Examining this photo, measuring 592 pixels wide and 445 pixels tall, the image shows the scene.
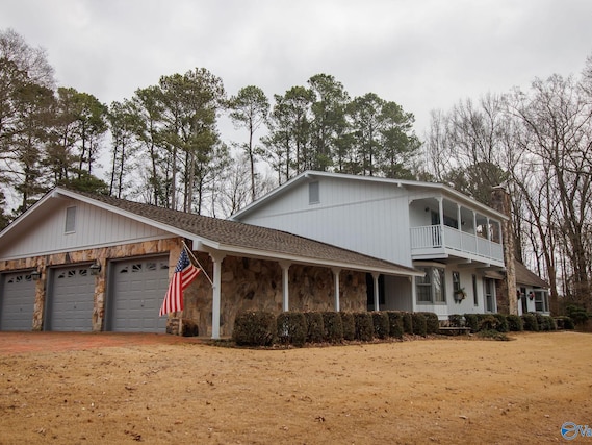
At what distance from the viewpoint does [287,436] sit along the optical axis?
4230 millimetres

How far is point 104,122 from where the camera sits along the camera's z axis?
98.4ft

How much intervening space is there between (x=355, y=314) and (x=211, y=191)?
68.7 feet

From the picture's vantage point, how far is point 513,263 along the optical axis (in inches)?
1021

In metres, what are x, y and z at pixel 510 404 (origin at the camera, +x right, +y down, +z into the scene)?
(2.49, 2.12, 5.88)

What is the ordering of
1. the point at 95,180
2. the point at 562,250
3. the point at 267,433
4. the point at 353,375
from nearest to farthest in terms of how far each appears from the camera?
the point at 267,433
the point at 353,375
the point at 95,180
the point at 562,250

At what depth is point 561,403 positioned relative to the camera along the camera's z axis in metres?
6.11

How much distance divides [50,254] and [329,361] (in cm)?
1146

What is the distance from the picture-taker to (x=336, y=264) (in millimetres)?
14989

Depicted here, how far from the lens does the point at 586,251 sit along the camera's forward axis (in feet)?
98.8

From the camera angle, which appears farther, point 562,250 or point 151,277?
point 562,250

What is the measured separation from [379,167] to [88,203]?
22110 millimetres

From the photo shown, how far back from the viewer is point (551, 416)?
17.9 feet

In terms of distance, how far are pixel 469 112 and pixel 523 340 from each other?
21886 mm

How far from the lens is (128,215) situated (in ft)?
43.1

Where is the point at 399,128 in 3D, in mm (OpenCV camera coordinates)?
(6879, -6258, 33691)

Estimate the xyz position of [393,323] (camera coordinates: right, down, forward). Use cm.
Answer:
(260, 269, 1342)

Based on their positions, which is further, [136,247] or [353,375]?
[136,247]

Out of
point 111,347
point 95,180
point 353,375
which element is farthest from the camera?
point 95,180

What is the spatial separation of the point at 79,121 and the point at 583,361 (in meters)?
27.8

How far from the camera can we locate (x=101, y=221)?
14.7 m

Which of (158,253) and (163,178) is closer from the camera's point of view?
(158,253)

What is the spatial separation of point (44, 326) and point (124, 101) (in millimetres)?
16859
